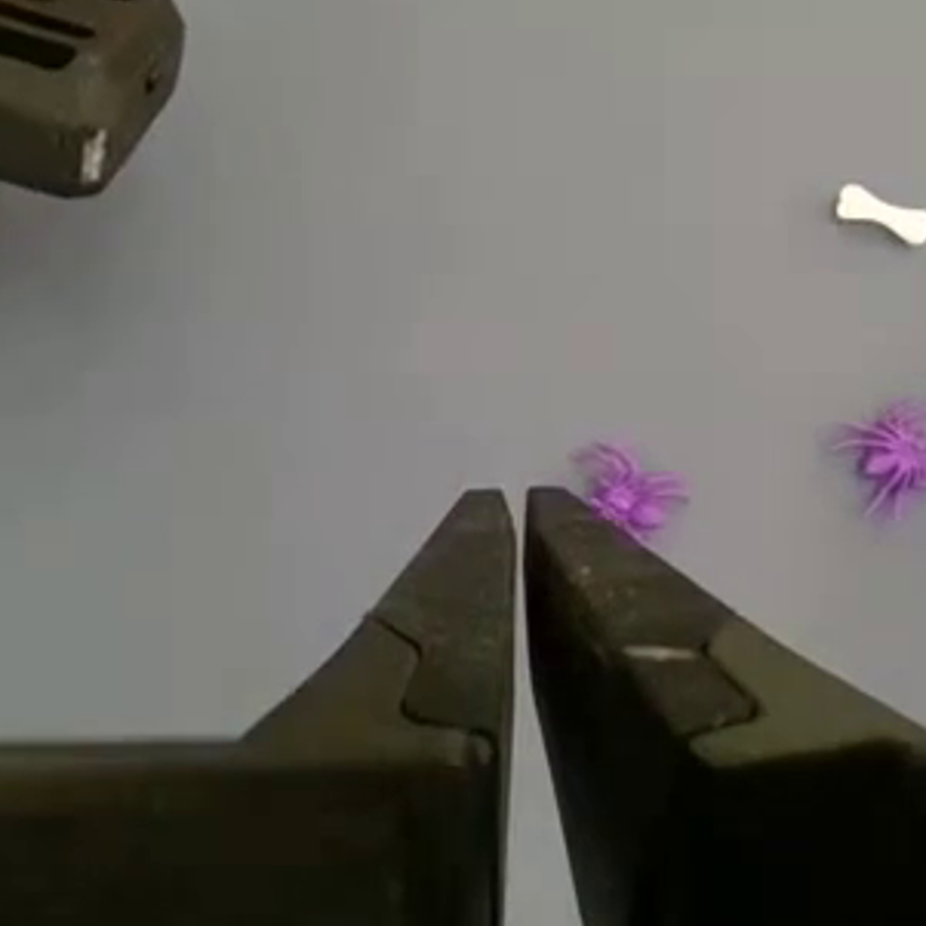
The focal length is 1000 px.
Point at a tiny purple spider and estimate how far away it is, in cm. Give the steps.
Location: (899, 463)
Edge pixels: (876, 419), (915, 493)
Apparent span = √((915 − 876)² + (493 − 419)²) = 84 px
Physical span ≈ 2.1 cm
Distance from the camera = focal length × physical span ÷ apparent span = 1000 × 2.1 ÷ 84 = 25.0 cm
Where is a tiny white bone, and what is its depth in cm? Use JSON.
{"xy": [859, 210], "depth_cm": 25.8}
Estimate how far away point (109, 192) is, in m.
0.24
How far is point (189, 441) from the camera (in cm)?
22.7
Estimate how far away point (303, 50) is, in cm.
25.1
